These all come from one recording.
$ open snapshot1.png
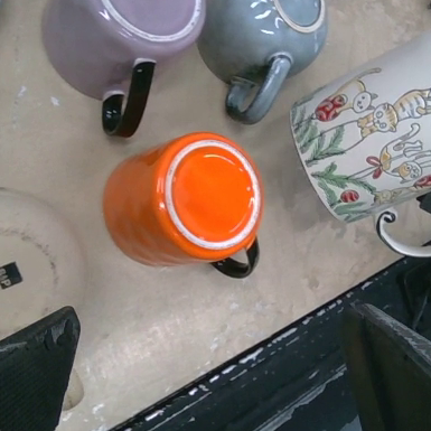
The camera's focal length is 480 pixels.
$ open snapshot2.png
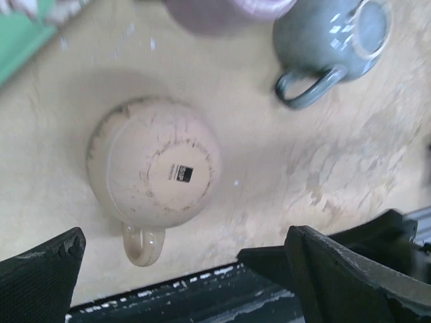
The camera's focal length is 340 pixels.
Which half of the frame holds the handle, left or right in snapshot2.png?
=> left
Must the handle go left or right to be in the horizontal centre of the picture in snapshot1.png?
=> right
